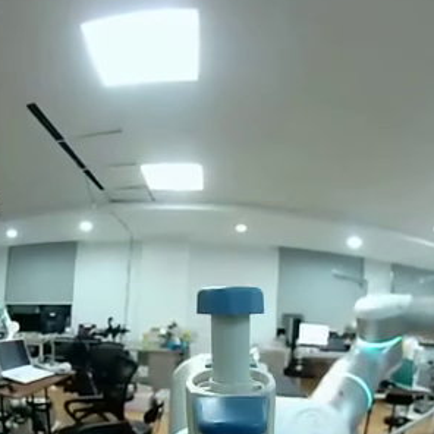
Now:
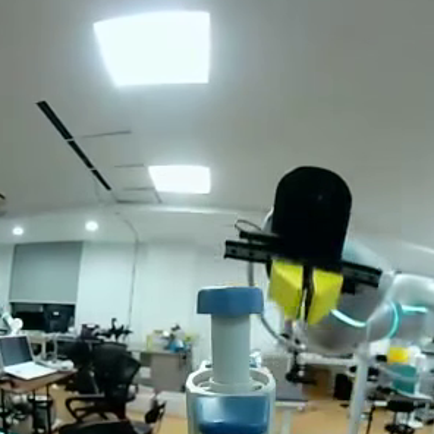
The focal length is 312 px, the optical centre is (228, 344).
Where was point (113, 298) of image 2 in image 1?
[109, 297]
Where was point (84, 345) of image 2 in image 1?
[81, 345]
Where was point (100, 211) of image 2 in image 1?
[94, 211]
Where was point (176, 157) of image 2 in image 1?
[168, 155]
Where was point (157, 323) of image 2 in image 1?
[154, 321]
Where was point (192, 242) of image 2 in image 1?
[187, 239]
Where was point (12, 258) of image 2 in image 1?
[7, 261]
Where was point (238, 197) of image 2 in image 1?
[232, 193]
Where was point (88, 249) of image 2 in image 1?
[83, 250]
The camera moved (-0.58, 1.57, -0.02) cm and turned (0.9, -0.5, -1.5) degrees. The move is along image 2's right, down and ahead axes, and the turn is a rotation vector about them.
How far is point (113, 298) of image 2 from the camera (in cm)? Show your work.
Same point in image 1: (109, 297)
Lens distortion: too large to triangulate
Estimated depth ≈ 510.1 cm
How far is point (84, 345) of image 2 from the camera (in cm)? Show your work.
Same point in image 1: (81, 345)
Lens distortion: too large to triangulate
Estimated depth ≈ 444.6 cm
